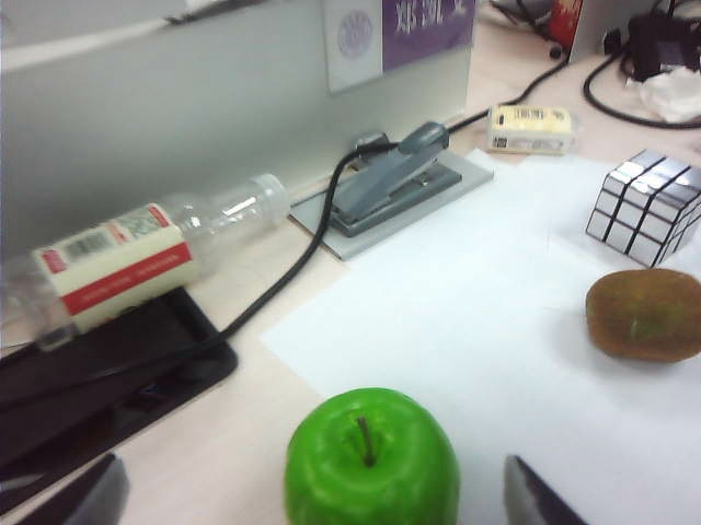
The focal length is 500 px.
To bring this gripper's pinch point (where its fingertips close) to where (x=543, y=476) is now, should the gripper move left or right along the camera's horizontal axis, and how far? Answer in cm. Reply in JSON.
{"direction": "right", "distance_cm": 10.7}

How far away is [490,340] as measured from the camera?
33.4 centimetres

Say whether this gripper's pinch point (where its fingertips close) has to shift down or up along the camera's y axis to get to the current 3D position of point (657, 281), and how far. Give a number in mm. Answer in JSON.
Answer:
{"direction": "up", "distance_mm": 27}

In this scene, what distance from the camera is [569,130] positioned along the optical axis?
1.598 feet

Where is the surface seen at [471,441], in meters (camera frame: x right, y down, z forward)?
(0.063, 0.101, 0.283)

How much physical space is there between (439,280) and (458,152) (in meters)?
0.193

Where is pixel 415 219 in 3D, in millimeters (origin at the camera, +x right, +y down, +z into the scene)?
(49, -39, 433)

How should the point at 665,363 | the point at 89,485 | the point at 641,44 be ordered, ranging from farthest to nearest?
the point at 641,44
the point at 665,363
the point at 89,485

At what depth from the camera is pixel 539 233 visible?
0.414 meters

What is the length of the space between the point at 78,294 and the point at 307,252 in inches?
6.36

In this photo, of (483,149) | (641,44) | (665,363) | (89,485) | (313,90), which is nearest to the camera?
(89,485)

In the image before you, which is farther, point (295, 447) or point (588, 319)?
point (588, 319)

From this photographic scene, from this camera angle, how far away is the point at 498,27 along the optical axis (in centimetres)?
78.8

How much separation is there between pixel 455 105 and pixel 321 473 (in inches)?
18.07

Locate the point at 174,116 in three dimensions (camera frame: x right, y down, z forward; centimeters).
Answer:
(-13.5, -10.8, 36.5)

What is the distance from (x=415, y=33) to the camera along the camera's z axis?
1.508ft

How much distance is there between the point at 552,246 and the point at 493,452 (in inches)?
7.49

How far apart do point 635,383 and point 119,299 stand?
33.4cm

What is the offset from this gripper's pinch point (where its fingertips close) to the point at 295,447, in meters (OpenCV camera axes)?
(-0.019, 0.043, 0.124)

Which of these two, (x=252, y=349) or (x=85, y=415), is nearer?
(x=85, y=415)

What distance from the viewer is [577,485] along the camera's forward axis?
0.262 metres

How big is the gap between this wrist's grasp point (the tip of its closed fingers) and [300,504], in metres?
0.125

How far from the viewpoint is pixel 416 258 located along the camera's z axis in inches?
15.66

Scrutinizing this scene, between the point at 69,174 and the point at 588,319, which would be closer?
the point at 588,319

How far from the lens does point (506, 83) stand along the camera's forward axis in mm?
637

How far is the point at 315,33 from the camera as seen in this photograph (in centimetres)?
39.7

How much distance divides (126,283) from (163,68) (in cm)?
15.0
